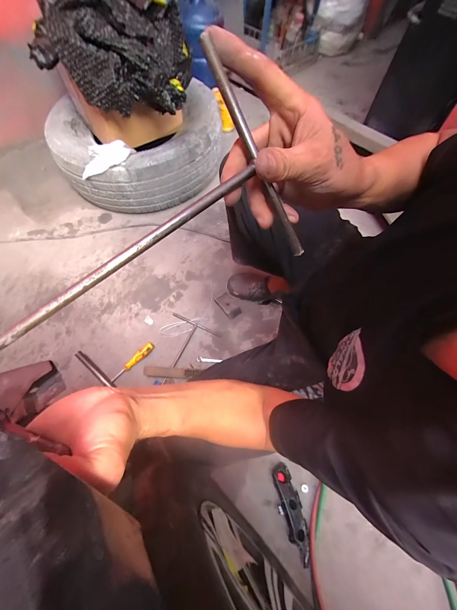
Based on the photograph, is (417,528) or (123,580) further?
(417,528)

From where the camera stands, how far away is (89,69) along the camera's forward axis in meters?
0.737

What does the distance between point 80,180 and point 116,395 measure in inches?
41.04

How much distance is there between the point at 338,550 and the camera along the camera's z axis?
24.19 inches

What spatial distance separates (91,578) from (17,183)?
155.2 cm

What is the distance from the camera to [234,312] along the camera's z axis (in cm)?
87.3

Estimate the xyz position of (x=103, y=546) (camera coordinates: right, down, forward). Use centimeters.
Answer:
(-6.1, 11.7, 12.4)

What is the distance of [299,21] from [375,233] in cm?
213.5

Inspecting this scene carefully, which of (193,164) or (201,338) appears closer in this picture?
(201,338)

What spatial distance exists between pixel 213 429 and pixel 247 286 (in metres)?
0.615

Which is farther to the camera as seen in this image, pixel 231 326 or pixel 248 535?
pixel 231 326

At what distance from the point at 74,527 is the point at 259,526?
26.62 inches

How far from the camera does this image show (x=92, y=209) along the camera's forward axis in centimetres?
111.2

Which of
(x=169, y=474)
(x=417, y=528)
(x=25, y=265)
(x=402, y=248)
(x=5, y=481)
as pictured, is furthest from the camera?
(x=25, y=265)

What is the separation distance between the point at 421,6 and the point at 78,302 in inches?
75.97

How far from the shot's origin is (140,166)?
92.4 centimetres

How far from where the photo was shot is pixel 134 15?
2.668 ft

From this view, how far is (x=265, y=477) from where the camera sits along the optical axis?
685 millimetres

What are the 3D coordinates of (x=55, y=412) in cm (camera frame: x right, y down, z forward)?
(-14.5, 9.0, 21.4)

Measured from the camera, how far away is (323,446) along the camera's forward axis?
0.280m

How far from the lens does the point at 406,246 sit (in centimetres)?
52.9

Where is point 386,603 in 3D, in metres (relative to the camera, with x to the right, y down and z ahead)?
(0.360, 0.679, 0.580)

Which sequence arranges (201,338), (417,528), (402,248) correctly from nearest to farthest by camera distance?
(417,528) < (402,248) < (201,338)
